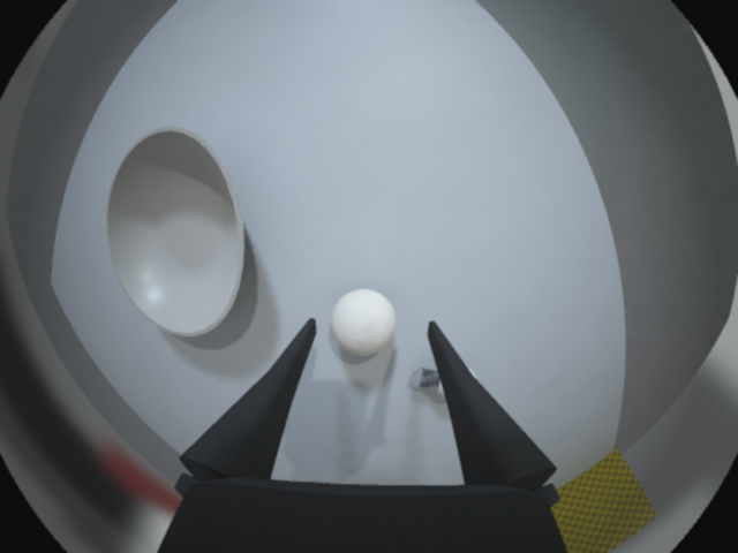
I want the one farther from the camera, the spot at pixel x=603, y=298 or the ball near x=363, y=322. spot at pixel x=603, y=298
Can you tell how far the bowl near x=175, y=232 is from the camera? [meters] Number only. 0.165
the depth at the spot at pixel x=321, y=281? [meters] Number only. 0.178
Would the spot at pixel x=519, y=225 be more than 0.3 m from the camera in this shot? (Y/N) N
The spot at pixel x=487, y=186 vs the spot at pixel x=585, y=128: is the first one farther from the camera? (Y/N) N
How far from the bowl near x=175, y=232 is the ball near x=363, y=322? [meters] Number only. 0.169
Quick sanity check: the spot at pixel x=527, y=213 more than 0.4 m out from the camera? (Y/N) N
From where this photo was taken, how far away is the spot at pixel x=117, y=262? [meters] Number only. 0.139
